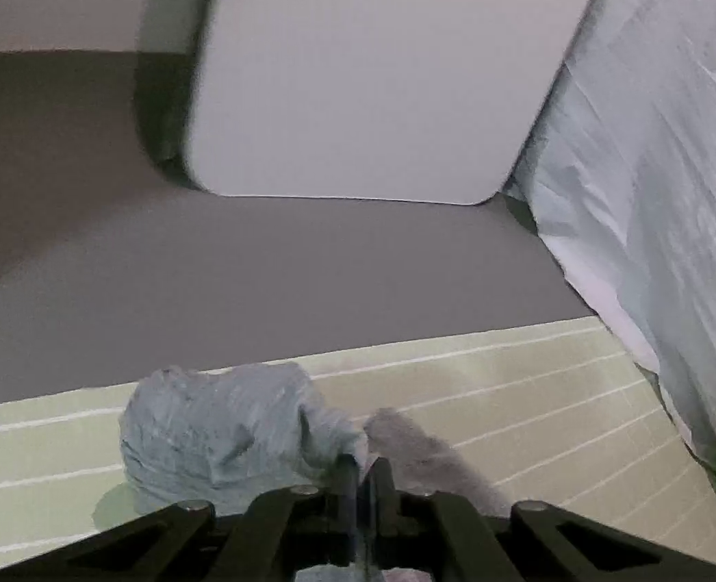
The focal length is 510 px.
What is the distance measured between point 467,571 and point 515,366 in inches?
16.50

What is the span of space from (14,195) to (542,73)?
1.804 feet

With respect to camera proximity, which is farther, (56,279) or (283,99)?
(283,99)

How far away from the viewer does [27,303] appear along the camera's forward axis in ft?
1.058

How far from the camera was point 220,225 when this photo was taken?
0.460 m

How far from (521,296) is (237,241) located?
0.306 meters

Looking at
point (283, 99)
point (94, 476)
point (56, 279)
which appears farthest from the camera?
point (283, 99)

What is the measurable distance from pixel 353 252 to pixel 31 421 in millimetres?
328

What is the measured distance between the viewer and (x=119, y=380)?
0.317 meters

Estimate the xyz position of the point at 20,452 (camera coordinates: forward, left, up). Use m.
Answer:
(0.256, 0.210, -0.093)

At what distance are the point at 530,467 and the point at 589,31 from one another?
0.483 meters

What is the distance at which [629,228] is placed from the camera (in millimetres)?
540

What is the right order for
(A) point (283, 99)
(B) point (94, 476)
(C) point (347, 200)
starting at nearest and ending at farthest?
(B) point (94, 476) < (A) point (283, 99) < (C) point (347, 200)

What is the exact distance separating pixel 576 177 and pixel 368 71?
0.948ft

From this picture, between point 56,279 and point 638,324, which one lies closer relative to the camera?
point 56,279

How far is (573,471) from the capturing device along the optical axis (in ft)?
1.312

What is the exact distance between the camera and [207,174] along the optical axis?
46.3 cm

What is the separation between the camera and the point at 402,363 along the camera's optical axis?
42.0 centimetres

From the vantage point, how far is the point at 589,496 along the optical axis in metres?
0.387

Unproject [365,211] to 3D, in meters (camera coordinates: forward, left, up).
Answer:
(0.551, -0.007, 0.086)

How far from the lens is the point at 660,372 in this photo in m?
0.516

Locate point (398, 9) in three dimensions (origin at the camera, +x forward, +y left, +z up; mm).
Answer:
(416, -34, 257)
